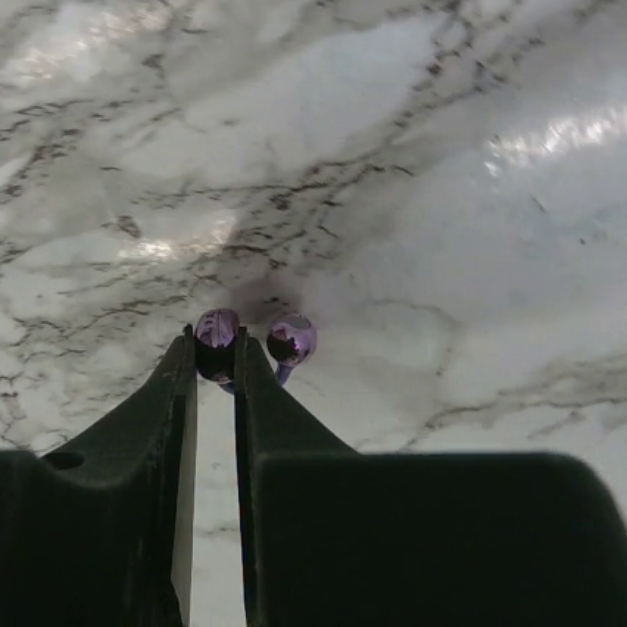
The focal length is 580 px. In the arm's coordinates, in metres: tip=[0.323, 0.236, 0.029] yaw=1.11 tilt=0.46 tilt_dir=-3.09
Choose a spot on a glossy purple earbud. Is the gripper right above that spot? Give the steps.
Glossy purple earbud: at (293, 336)
Spot straight below the gripper: (220, 353)
Gap right in the picture: about 0.017 m
Gap up in the picture: about 0.004 m
Picture right, in the arm's axes = (cos(yaw), sin(yaw)) = (cos(1.11), sin(1.11)) = (0.445, 0.896)
Picture up, in the arm's axes = (-sin(yaw), cos(yaw)) = (-0.896, 0.445)
Move = gap right * picture right + gap up * picture up = 0.017 * (0.445, 0.896) + 0.004 * (-0.896, 0.445) = (0.004, 0.017) m
New position = tip + move = (0.323, 0.236) + (0.004, 0.017) = (0.327, 0.253) m
Length of the move = sqrt(0.004^2 + 0.017^2) = 0.017 m
Lined up (within 0.02 m)? 0.017 < 0.02, so yes
